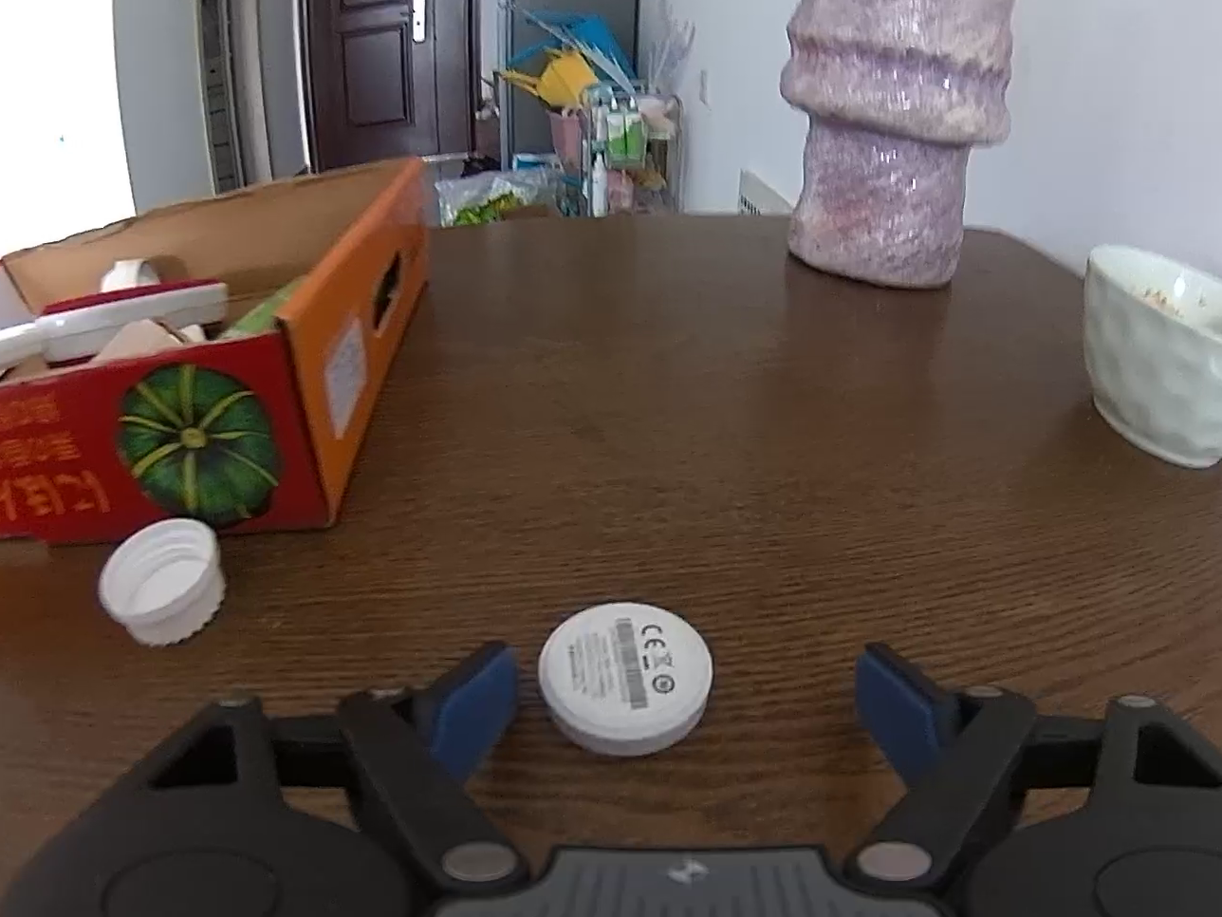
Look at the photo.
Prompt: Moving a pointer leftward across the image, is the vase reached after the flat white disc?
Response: no

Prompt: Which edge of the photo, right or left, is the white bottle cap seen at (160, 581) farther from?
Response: right

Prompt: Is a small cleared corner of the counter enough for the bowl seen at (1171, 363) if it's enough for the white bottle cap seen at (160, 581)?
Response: no

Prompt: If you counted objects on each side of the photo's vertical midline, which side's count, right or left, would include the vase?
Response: right

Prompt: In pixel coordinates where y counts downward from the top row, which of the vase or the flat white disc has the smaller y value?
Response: the vase

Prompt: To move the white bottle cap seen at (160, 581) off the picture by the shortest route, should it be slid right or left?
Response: left

